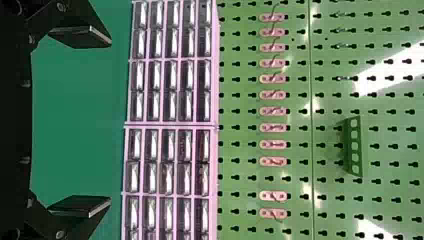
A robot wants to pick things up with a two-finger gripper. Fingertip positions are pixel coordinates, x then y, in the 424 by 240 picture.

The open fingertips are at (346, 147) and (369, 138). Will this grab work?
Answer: Yes

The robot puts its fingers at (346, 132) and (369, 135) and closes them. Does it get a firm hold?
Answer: Yes

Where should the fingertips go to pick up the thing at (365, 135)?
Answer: [[344, 149], [371, 157]]

